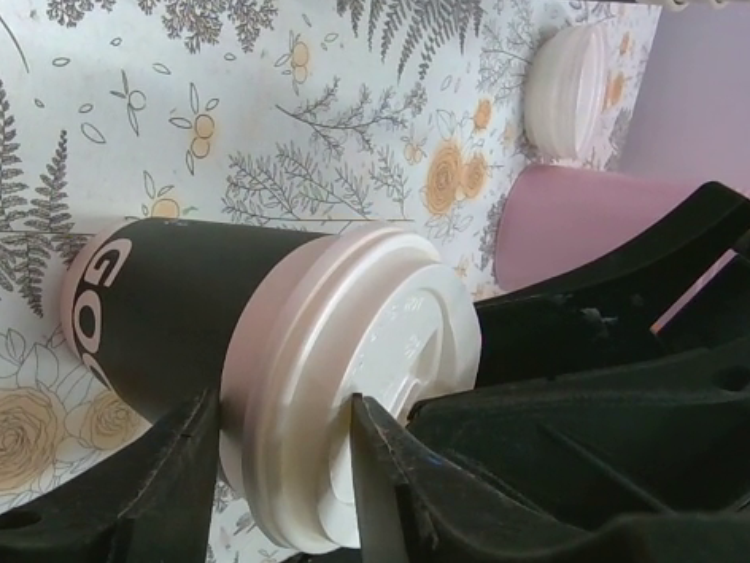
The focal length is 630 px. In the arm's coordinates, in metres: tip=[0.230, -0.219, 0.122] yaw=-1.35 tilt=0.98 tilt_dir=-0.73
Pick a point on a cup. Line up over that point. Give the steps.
Cup: pixel (293, 320)
Spot straight below the gripper: (166, 361)
Offset right in the picture ≈ -0.004 m
Offset up in the picture ≈ 0.024 m
Picture right, in the arm's axes = (cos(yaw), sin(yaw)) = (cos(-1.35), sin(-1.35)) = (0.219, -0.976)
Picture up, in the arm's axes = (-sin(yaw), cos(yaw)) = (0.976, 0.219)
Move = offset right × picture right + offset up × picture up = -0.004 × (0.219, -0.976) + 0.024 × (0.976, 0.219) = (0.023, 0.009) m
New position = tip + move = (0.230, -0.219) + (0.023, 0.009) = (0.253, -0.210) m
Length of the move = √(0.023² + 0.009²) = 0.025 m
Lined up before moving (within 0.02 m)? 0.025 ≥ 0.02, so no
